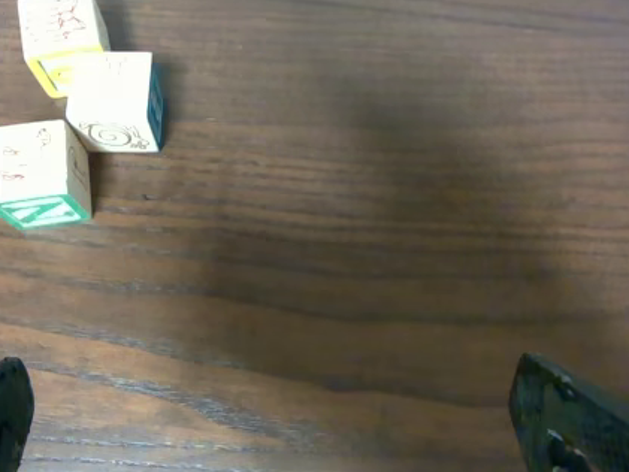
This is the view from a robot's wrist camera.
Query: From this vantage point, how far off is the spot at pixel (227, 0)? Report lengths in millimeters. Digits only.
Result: 228
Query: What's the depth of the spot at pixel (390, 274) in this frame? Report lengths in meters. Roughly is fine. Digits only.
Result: 0.20
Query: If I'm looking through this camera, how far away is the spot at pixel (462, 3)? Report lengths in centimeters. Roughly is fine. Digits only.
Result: 24
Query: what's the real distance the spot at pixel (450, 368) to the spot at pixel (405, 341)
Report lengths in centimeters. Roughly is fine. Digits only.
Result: 2
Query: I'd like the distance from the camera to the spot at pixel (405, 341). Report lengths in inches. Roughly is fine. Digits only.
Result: 8
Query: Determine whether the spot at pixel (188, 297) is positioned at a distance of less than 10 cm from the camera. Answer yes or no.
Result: No.
